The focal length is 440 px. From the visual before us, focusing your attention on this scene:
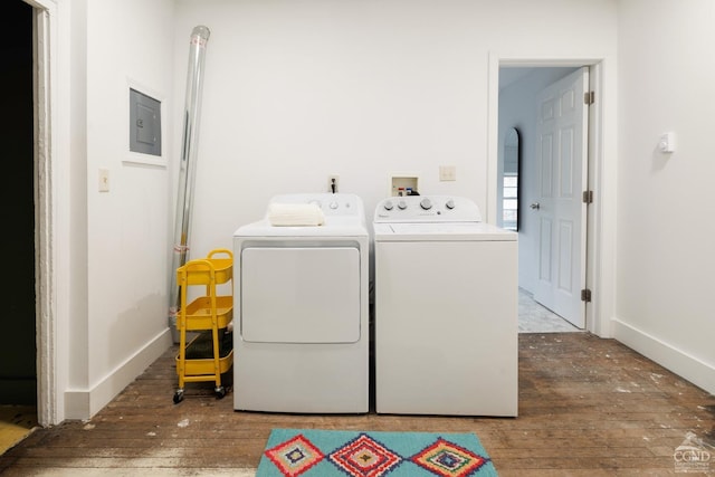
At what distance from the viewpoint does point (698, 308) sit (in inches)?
91.3

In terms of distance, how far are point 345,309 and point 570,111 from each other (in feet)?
8.25

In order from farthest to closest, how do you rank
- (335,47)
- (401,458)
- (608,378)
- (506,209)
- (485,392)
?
(506,209), (335,47), (608,378), (485,392), (401,458)

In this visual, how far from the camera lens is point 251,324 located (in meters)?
1.99

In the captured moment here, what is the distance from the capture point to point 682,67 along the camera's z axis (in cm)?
239

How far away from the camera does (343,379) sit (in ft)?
6.55

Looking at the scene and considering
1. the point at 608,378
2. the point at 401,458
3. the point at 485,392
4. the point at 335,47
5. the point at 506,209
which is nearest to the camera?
the point at 401,458

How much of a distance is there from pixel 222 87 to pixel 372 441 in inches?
93.5

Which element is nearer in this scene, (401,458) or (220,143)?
(401,458)

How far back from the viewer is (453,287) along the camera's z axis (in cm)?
195

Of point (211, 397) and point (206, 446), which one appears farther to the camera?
point (211, 397)

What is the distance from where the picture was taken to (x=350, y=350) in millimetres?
1987

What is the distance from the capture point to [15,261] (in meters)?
2.09

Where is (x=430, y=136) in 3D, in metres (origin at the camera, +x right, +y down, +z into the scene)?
(0.50, -0.69, 2.96)

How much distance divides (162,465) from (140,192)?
1.48 meters

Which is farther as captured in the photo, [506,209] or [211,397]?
[506,209]

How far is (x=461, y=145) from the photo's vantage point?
117 inches

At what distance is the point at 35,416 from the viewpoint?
199 cm

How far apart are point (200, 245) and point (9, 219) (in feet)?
3.55

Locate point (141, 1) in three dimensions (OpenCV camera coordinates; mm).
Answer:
(-1213, -1329, 2453)

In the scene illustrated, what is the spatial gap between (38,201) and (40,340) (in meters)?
0.59

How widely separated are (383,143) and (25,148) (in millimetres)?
1973

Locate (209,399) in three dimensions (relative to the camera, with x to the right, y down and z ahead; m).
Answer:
(-0.74, 0.80, 2.18)
